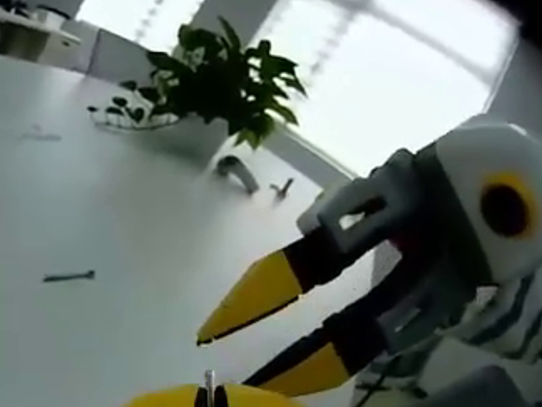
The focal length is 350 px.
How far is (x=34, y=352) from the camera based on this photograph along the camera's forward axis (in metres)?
0.175

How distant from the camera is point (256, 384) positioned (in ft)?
0.415

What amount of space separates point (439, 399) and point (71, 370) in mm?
305

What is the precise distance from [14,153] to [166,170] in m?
0.323

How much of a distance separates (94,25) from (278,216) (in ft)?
11.673

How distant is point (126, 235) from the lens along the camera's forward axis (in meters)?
0.373

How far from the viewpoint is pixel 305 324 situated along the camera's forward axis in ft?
1.458

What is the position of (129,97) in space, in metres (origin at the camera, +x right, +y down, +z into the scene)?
(-0.486, -0.384, 1.148)

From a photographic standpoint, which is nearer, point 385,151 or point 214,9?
point 385,151

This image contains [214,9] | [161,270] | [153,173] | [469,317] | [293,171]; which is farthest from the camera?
[214,9]

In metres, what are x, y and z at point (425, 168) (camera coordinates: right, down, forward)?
(0.073, -0.017, 0.155)

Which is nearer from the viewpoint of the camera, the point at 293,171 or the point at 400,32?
the point at 293,171

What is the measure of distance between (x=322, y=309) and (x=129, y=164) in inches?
15.62

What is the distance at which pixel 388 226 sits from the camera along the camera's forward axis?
0.156 m

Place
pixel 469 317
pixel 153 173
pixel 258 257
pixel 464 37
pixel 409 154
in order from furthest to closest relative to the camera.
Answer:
pixel 464 37 → pixel 153 173 → pixel 258 257 → pixel 469 317 → pixel 409 154

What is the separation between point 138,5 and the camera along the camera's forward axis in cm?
297.7

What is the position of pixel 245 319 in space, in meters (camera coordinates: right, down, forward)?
(-0.009, 0.044, 0.132)

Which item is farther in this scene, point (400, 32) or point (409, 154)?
point (400, 32)

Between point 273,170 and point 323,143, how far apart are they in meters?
1.102

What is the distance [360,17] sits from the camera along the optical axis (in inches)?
90.99

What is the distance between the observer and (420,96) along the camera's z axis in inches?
87.78

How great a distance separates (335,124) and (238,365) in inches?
90.12

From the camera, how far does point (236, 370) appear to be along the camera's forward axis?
28.8 centimetres
